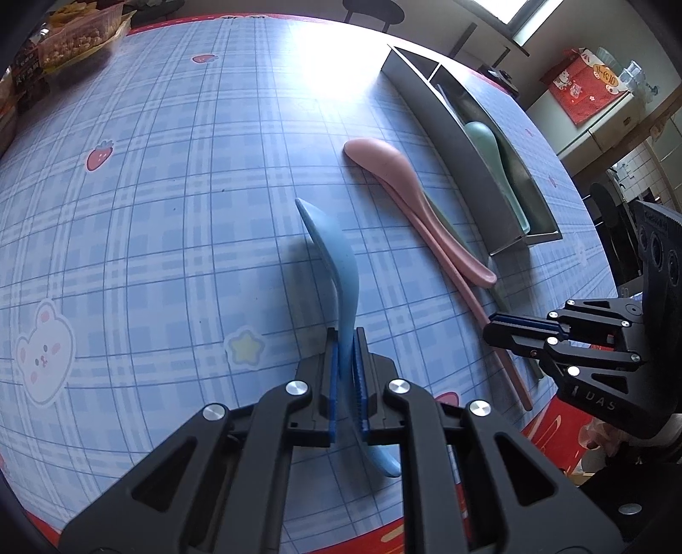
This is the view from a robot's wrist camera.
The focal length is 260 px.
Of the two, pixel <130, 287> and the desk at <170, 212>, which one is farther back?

desk at <170, 212>

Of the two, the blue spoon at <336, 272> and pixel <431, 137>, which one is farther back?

pixel <431, 137>

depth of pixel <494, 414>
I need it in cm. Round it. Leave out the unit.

6

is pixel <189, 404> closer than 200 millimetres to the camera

yep

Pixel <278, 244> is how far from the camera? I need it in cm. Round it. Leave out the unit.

14

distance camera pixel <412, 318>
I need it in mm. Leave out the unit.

149

